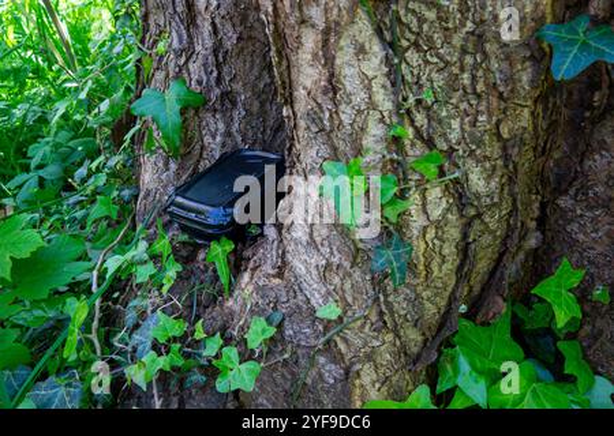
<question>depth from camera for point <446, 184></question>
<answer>Its depth is about 909 mm.</answer>
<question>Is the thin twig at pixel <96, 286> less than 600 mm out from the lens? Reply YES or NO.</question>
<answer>NO.</answer>
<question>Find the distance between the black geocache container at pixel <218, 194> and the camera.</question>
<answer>1013 mm or so.</answer>
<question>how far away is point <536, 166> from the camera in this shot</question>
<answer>It's about 938 mm away.</answer>
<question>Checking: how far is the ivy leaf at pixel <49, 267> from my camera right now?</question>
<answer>Close to 1057 mm.</answer>
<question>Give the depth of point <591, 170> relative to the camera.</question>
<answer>Approximately 928 mm.</answer>
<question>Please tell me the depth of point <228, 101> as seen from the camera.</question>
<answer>Estimated at 1075 mm.</answer>
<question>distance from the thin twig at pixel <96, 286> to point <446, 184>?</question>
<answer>408 mm</answer>
